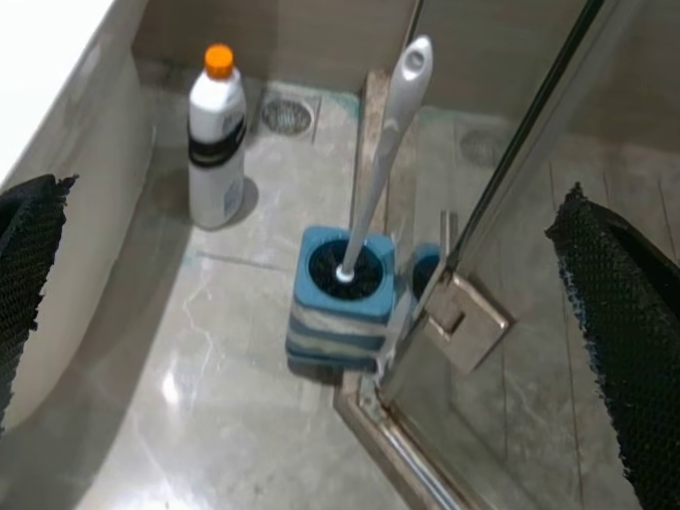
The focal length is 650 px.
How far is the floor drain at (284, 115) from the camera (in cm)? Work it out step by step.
True size ≈ 8.2 cm
Endpoints: (260, 111), (311, 121)
Size in the image = √((311 − 260)² + (121 − 111)²) = 52 px
Distance from the camera = focal length × true size ÷ size in the image = 650 × 8.2 ÷ 52 = 102.5 cm
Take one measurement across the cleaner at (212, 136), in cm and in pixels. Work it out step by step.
True size ≈ 6.9 cm
Endpoints: (189, 136), (244, 136)
Size in the image = 244 − 189 = 55 px
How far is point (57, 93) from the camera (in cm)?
47.0
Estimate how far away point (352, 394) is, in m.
0.718
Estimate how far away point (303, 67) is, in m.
1.041
